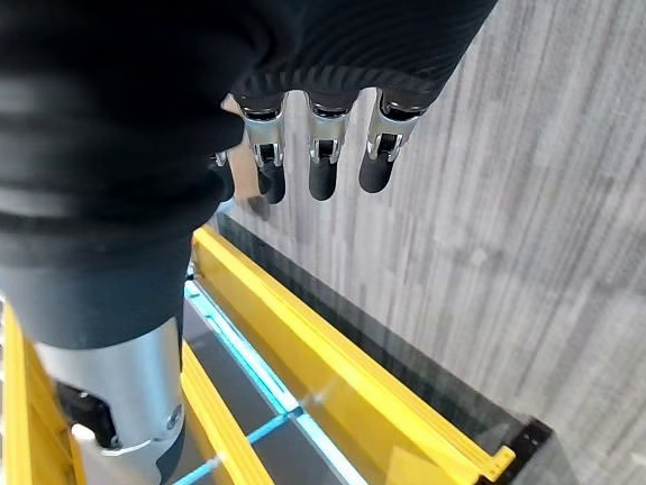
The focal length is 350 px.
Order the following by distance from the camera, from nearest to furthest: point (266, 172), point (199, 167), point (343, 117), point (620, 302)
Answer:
point (199, 167), point (343, 117), point (266, 172), point (620, 302)

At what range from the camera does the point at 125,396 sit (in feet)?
0.227

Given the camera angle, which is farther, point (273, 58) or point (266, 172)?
point (266, 172)

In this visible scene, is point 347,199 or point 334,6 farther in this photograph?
point 347,199

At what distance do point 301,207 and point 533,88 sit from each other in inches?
26.06

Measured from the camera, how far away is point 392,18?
6.9cm

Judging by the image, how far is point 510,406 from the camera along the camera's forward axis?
77.2cm

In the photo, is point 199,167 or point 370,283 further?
point 370,283

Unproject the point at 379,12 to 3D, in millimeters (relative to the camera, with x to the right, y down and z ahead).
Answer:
(10, -42, 67)

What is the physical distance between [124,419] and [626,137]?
0.640 metres

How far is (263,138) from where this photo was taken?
0.155 meters

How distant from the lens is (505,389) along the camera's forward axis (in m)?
0.767

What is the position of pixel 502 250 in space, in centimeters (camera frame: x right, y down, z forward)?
(33.1, 1.6, 67.6)

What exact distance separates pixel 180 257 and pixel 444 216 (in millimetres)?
731

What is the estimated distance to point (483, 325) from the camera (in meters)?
0.757

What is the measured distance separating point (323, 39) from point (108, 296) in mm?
62

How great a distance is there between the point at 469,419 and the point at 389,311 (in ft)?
1.026

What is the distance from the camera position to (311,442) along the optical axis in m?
0.993

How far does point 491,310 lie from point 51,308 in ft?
2.581

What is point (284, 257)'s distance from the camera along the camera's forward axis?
49.48 inches

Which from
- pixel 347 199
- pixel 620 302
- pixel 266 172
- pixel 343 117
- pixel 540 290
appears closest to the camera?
pixel 343 117

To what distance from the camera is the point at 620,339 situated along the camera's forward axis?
22.73 inches

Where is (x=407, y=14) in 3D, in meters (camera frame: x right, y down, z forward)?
(0.016, -0.043, 0.069)
